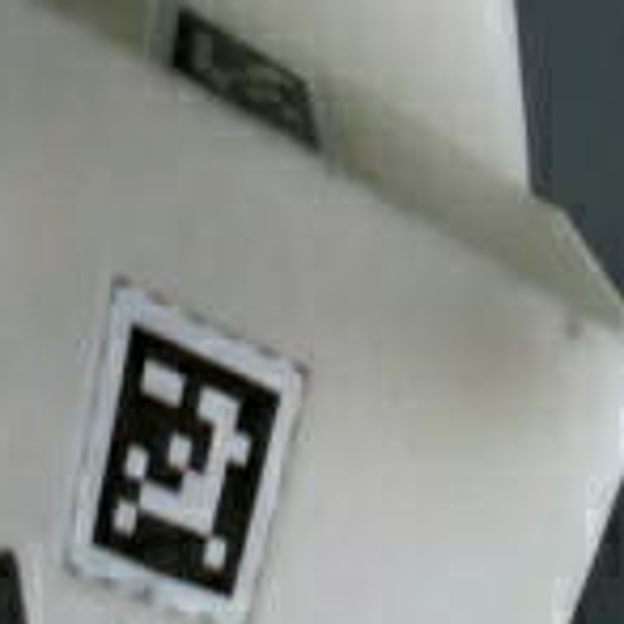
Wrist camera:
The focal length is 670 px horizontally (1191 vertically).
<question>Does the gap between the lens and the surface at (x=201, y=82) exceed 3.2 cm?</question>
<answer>yes</answer>
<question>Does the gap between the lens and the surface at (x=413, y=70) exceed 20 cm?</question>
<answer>no</answer>
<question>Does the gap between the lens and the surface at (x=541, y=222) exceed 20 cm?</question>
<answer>no</answer>
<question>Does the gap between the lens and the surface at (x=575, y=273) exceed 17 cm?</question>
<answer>no</answer>
